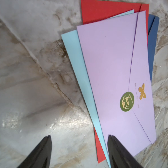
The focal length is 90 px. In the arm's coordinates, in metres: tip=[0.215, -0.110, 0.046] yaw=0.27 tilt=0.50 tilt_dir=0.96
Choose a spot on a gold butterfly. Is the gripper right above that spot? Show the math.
Gold butterfly: at (142, 91)
Spot straight below the gripper: (69, 122)
Offset right in the image ≈ 0.135 m
Offset up in the image ≈ 0.030 m
Image right, in the arm's axes = (cos(yaw), sin(yaw)) = (cos(0.27), sin(0.27)) = (0.964, 0.267)
Image up, in the arm's axes = (-sin(yaw), cos(yaw)) = (-0.267, 0.964)
Move = offset right × image right + offset up × image up = 0.135 × (0.964, 0.267) + 0.030 × (-0.267, 0.964) = (0.122, 0.065) m
New position = tip + move = (0.215, -0.110) + (0.122, 0.065) = (0.337, -0.045) m
Distance to move = √(0.122² + 0.065²) = 0.138 m
Lined up (within 0.02 m)? 0.138 ≥ 0.02, so no
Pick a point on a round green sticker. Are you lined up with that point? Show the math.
Round green sticker: at (127, 101)
Spot straight below the gripper: (69, 122)
Offset right in the image ≈ 0.102 m
Offset up in the image ≈ 0.016 m
Image right, in the arm's axes = (cos(yaw), sin(yaw)) = (cos(0.27), sin(0.27)) = (0.964, 0.267)
Image up, in the arm's axes = (-sin(yaw), cos(yaw)) = (-0.267, 0.964)
Move = offset right × image right + offset up × image up = 0.102 × (0.964, 0.267) + 0.016 × (-0.267, 0.964) = (0.094, 0.043) m
New position = tip + move = (0.215, -0.110) + (0.094, 0.043) = (0.309, -0.067) m
Distance to move = √(0.094² + 0.043²) = 0.103 m
Lined up (within 0.02 m)? 0.103 ≥ 0.02, so no
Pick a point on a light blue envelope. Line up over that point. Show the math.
Light blue envelope: at (75, 51)
Spot straight below the gripper: (69, 122)
Offset right in the image ≈ 0.009 m
Offset up in the image ≈ 0.088 m
Image right, in the arm's axes = (cos(yaw), sin(yaw)) = (cos(0.27), sin(0.27)) = (0.964, 0.267)
Image up, in the arm's axes = (-sin(yaw), cos(yaw)) = (-0.267, 0.964)
Move = offset right × image right + offset up × image up = 0.009 × (0.964, 0.267) + 0.088 × (-0.267, 0.964) = (-0.015, 0.087) m
New position = tip + move = (0.215, -0.110) + (-0.015, 0.087) = (0.200, -0.023) m
Distance to move = √((-0.015)² + 0.087²) = 0.088 m
Already lined up (within 0.02 m)? 0.088 ≥ 0.02, so no
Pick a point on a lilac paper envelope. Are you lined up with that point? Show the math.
Lilac paper envelope: at (114, 65)
Spot straight below the gripper: (69, 122)
Offset right in the image ≈ 0.069 m
Offset up in the image ≈ 0.073 m
Image right, in the arm's axes = (cos(yaw), sin(yaw)) = (cos(0.27), sin(0.27)) = (0.964, 0.267)
Image up, in the arm's axes = (-sin(yaw), cos(yaw)) = (-0.267, 0.964)
Move = offset right × image right + offset up × image up = 0.069 × (0.964, 0.267) + 0.073 × (-0.267, 0.964) = (0.047, 0.089) m
New position = tip + move = (0.215, -0.110) + (0.047, 0.089) = (0.262, -0.021) m
Distance to move = √(0.047² + 0.089²) = 0.101 m
Lined up (within 0.02 m)? 0.101 ≥ 0.02, so no
